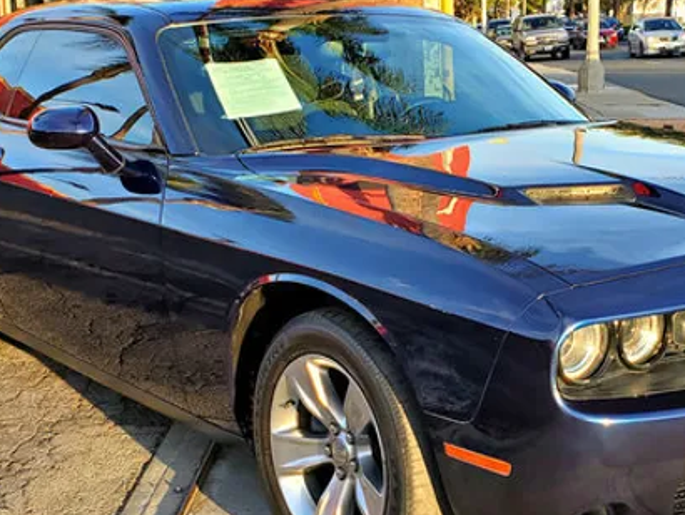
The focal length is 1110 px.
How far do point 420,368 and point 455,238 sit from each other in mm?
312

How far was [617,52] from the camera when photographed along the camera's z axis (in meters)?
46.1

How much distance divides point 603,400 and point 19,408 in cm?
296

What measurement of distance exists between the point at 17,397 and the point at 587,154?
2657 mm

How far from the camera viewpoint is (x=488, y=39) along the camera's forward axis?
15.2 feet

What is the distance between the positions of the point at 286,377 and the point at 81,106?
4.73 ft

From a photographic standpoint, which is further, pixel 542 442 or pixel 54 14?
pixel 54 14

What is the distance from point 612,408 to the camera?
2.29 m

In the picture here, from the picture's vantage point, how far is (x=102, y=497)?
12.3 feet

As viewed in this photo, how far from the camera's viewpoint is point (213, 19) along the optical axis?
152 inches

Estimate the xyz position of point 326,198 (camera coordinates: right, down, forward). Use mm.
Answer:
(-40, -156, 2938)

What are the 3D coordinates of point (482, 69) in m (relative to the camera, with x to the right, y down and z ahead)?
(0.54, -0.73, 4.27)

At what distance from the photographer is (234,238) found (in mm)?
3064

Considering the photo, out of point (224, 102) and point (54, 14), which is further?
point (54, 14)

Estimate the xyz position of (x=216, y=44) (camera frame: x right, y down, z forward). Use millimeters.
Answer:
(-414, -704, 3726)

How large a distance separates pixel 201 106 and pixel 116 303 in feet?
2.26

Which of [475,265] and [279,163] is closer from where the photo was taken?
[475,265]

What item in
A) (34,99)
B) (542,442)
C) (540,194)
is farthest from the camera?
(34,99)

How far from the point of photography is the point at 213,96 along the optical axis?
3.58 meters

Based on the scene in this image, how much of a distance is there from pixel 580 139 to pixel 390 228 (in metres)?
1.23

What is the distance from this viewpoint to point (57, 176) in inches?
153

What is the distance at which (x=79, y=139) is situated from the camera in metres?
3.58

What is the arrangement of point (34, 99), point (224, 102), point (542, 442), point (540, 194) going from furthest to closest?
point (34, 99), point (224, 102), point (540, 194), point (542, 442)
